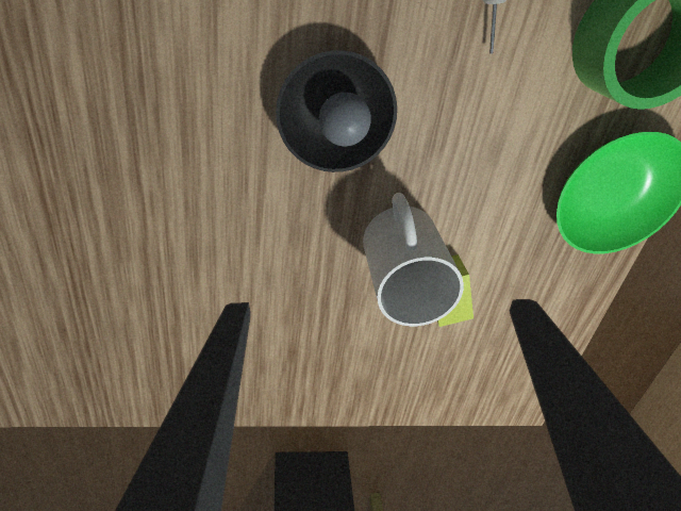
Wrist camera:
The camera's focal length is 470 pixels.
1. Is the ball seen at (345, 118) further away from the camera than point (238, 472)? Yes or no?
No.
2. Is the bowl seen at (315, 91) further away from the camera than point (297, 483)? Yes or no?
No.
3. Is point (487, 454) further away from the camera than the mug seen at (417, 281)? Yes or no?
Yes.
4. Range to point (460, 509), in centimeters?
249.3 centimeters.
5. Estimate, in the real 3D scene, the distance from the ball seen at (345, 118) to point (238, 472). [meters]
2.107 meters.
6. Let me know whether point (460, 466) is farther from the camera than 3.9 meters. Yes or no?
No.
